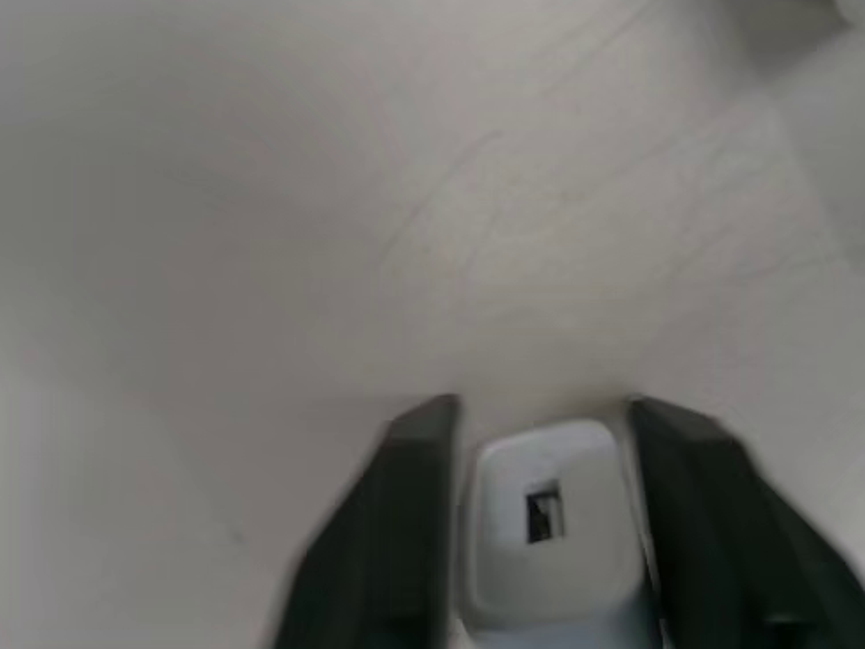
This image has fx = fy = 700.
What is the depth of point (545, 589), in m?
0.09
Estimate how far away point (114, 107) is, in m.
0.08
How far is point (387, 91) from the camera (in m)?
0.08
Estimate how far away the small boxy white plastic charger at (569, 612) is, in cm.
8.4
